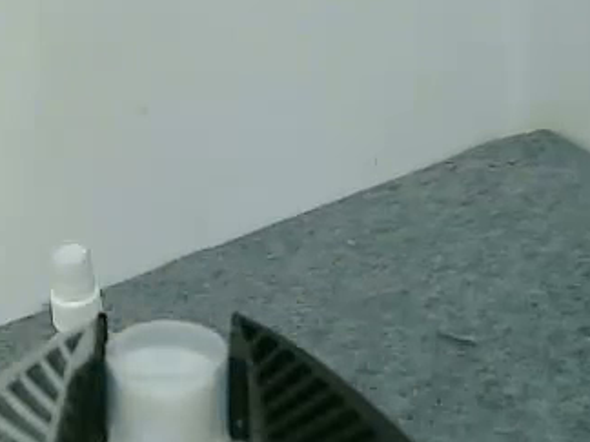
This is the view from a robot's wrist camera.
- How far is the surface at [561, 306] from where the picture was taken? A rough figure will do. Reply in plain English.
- Somewhere near 62 centimeters.
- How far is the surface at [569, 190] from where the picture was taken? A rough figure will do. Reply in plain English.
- Somewhere near 77 centimeters.
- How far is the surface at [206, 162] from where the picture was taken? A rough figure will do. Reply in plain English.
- Somewhere near 63 centimeters.
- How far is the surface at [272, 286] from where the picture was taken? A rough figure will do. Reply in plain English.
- Somewhere near 62 centimeters.
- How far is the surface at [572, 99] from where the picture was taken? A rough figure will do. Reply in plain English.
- Somewhere near 84 centimeters.
